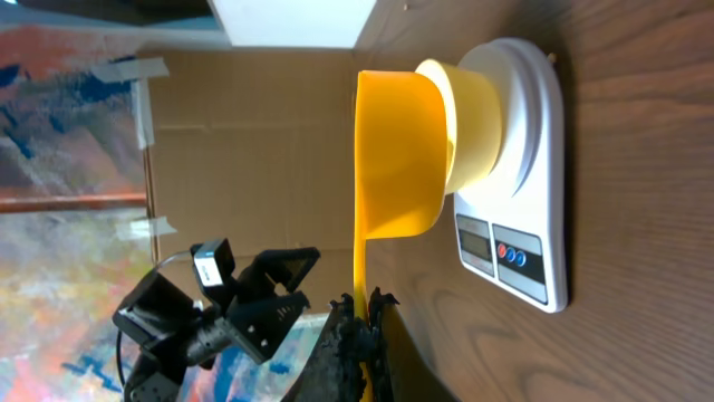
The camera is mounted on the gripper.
pixel <157, 199> distance to camera = 1.031 m
distance from camera to pixel <333, 57> = 1.080 m
depth of pixel <678, 32> = 0.187 m
pixel <114, 386> depth estimate = 1.062 m
pixel <579, 376> depth from viewpoint = 0.266 m
pixel <52, 373> camera range = 1.031 m
pixel <616, 17> distance from viewpoint = 0.221 m
direct distance pixel <52, 373>–pixel <114, 386> = 0.167 m
